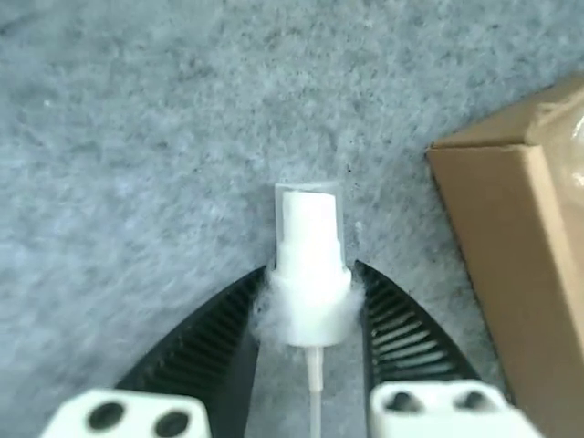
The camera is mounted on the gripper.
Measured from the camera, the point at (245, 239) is 0.116 meters away.
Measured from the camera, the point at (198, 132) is 0.109 meters away.
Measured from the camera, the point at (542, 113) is 0.089 meters away.
